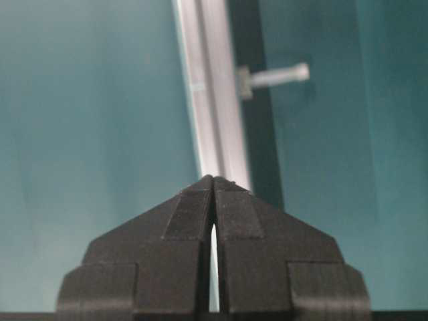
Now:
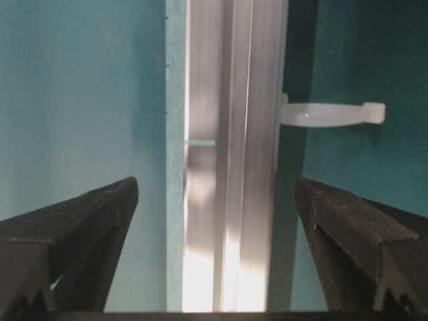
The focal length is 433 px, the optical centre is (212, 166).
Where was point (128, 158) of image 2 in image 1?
[167, 122]
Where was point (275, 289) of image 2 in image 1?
[272, 196]
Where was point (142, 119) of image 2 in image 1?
[172, 97]
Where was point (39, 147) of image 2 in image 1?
[116, 124]
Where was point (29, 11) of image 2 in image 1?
[105, 49]
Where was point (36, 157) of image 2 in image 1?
[115, 131]
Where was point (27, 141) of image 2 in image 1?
[109, 122]
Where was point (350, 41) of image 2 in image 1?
[281, 30]
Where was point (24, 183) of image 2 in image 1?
[109, 148]
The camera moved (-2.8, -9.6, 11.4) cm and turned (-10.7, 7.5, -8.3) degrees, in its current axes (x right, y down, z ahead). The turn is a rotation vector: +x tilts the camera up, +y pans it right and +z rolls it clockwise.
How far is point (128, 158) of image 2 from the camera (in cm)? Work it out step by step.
Match in image 1: (167, 122)
Lens distortion: small
Corrected for the turn = (167, 122) rotated by (10.7, -7.5, 8.3) degrees = (119, 25)
Shift in y = 25 - 158 = -133 px
Pixels from centre = 25 - 166 = -141 px
Depth = (focal length × move down - pixels from centre × move ahead) / shift = (433 × (-9.6) - (-141) × 11.4) / (-133) = (-4156.8 - (-1607.4)) / (-133) = -2549.4 / (-133) = 19.2 cm
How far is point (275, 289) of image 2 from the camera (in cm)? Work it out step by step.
Match in image 1: (272, 196)
Lens distortion: small
Corrected for the turn = (272, 196) rotated by (10.7, -7.5, 8.3) degrees = (216, 119)
Shift in y = 119 - 289 = -170 px
Pixels from centre = 119 - 166 = -47 px
Depth = (focal length × move down - pixels from centre × move ahead) / shift = (433 × (-9.6) - (-47) × 11.4) / (-170) = (-4156.8 - (-535.8)) / (-170) = -3621 / (-170) = 21.3 cm
